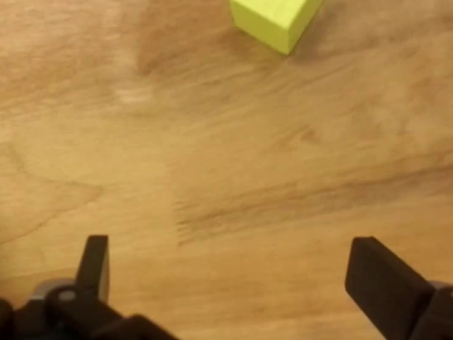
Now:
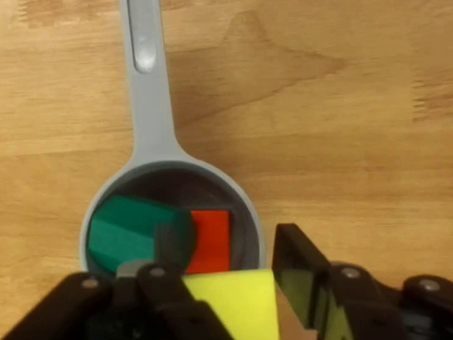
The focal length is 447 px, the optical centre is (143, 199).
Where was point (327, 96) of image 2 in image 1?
[93, 226]
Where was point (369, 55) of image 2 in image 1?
[127, 179]
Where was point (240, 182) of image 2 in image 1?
hidden
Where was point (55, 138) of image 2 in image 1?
out of view
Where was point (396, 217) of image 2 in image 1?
out of view
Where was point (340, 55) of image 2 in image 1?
[98, 182]
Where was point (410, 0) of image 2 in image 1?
[157, 120]
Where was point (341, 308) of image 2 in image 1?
on the gripper
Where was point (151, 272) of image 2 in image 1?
on the gripper
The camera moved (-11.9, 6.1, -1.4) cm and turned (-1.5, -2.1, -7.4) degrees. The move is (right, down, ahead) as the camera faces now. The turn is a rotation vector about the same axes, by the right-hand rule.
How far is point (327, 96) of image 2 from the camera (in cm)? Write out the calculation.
Same point in image 1: (93, 226)
Lens distortion: small
With the camera's turn undone = (93, 226) rotated by (1.5, 2.1, 7.4) degrees = (107, 209)
Disparity in x = 107 - 327 = -220 px
Pixels from centre = 107 - 143 = -36 px
Depth = (focal length · move right - pixels from centre · move ahead) / disparity = (447 · (-11.9) - (-36) · (-1.4)) / (-220) = (-5319.3 - 50.4) / (-220) = -5369.7 / (-220) = 24.4 cm
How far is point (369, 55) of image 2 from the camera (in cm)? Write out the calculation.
Same point in image 1: (127, 179)
Lens distortion: small
With the camera's turn undone = (127, 179) rotated by (1.5, 2.1, 7.4) degrees = (147, 166)
Disparity in x = 147 - 369 = -222 px
Pixels from centre = 147 - 143 = 4 px
Depth = (focal length · move right - pixels from centre · move ahead) / disparity = (447 · (-11.9) - 4 · (-1.4)) / (-222) = (-5319.3 - (-5.6)) / (-222) = -5313.7 / (-222) = 23.9 cm
